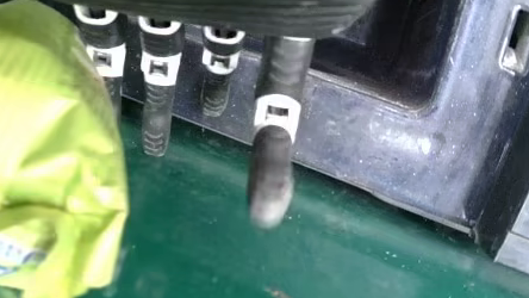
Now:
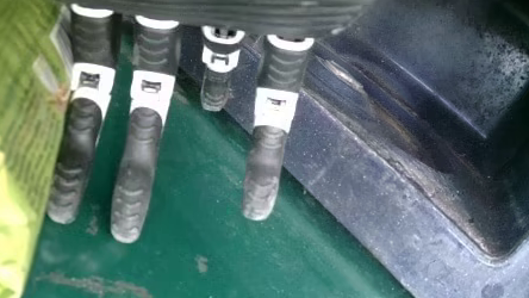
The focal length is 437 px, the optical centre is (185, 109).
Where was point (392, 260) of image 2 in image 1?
[318, 157]
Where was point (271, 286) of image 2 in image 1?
[199, 220]
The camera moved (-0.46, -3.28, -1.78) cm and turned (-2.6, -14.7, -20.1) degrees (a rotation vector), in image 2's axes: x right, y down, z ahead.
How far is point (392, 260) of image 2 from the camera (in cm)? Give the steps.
Match in image 1: (318, 157)
Lens distortion: too large to triangulate
Depth by eye ≈ 19.5 cm
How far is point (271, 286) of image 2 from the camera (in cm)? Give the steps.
Match in image 1: (199, 220)
Lens distortion: too large to triangulate
Depth by eye ≈ 16.4 cm
